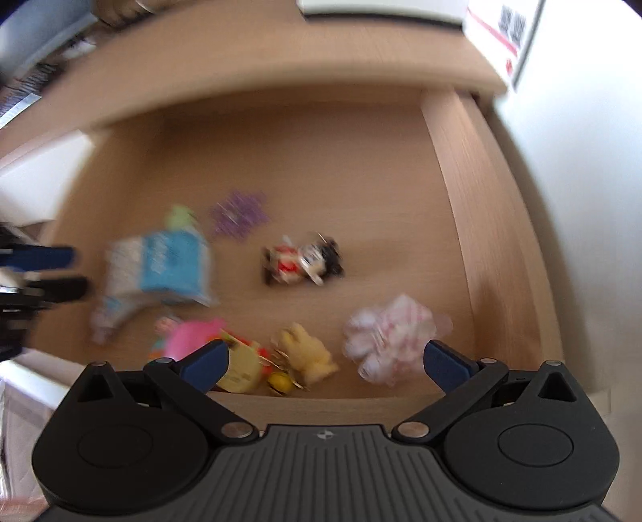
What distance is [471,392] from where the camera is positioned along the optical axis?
0.069m

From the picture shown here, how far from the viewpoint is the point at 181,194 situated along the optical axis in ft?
0.969

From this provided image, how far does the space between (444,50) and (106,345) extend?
42.9 cm

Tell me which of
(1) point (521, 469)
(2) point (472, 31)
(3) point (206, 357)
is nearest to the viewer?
(1) point (521, 469)

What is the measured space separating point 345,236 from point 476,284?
0.119m

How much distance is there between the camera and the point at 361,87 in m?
0.328

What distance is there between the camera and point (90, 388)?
6.4cm

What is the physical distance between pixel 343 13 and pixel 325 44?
0.293 ft

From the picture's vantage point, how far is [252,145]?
1.047ft

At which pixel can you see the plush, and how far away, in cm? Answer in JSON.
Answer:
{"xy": [306, 353], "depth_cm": 22.3}

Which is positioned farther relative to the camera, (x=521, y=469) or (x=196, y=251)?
(x=196, y=251)

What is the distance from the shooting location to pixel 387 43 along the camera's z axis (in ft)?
0.698

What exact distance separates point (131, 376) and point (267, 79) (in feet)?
0.742

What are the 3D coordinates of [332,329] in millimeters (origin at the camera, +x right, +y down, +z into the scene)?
(4, 43, 234)

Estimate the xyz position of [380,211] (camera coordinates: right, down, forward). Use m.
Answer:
(0.048, -0.058, 0.274)

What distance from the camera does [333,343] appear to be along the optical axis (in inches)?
9.09

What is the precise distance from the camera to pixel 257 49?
8.63 inches

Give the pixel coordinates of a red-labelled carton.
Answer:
(510, 36)

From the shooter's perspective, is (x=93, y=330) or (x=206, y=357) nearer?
(x=206, y=357)
